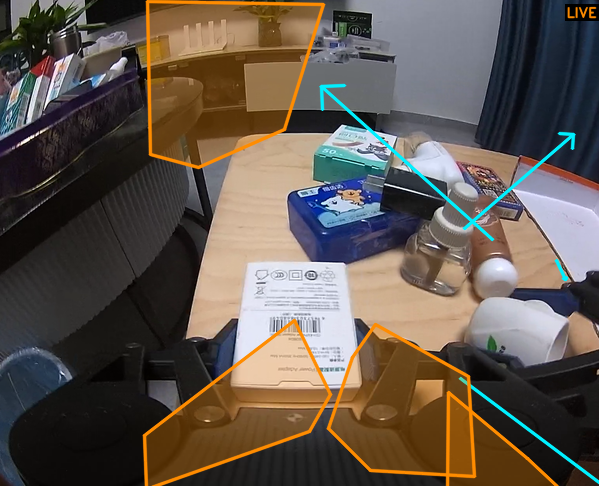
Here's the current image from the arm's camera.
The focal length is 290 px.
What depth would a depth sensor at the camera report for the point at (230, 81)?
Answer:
1.164 m
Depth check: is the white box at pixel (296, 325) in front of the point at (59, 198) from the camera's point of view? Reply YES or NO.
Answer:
YES
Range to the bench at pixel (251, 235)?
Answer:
0.231 m
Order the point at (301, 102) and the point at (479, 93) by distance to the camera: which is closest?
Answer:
The point at (301, 102)
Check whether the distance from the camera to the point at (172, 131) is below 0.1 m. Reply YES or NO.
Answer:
NO
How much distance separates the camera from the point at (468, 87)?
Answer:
1.423 m
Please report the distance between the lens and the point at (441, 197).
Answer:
0.178 m
